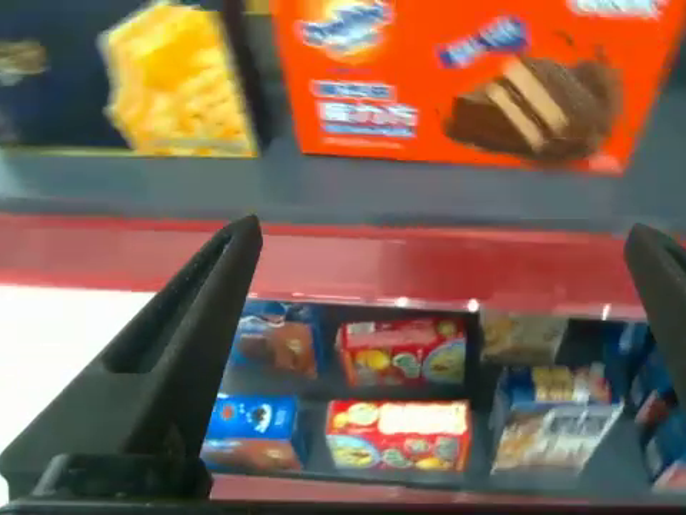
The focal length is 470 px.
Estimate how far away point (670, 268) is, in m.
0.103
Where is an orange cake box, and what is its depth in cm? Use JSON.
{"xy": [515, 83], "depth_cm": 20.9}
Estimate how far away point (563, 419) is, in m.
0.412
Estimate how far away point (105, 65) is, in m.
0.218
